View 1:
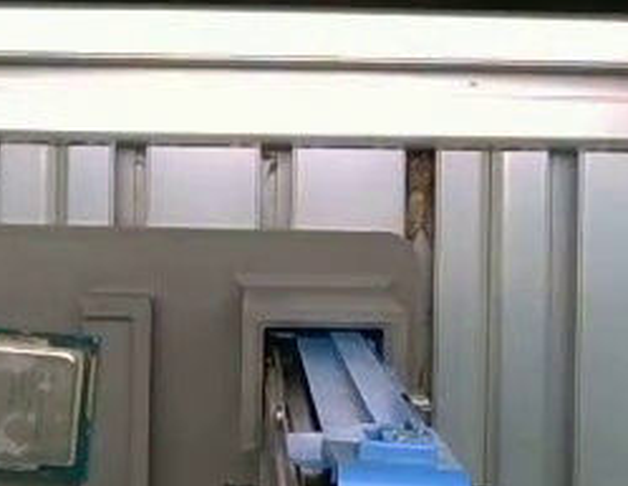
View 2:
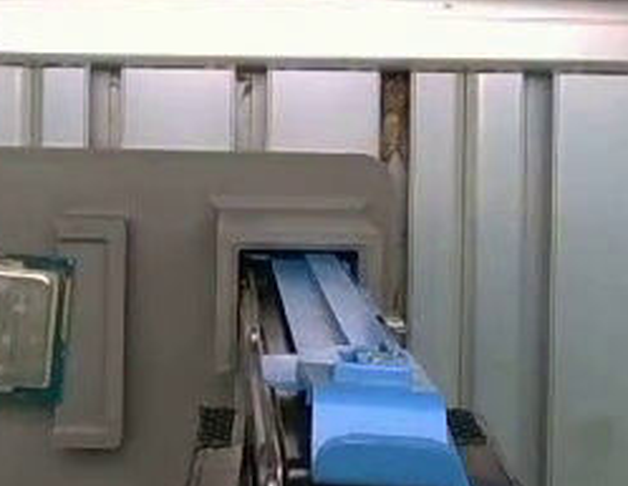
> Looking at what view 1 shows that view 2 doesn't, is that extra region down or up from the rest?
Up.
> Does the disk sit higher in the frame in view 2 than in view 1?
Yes.
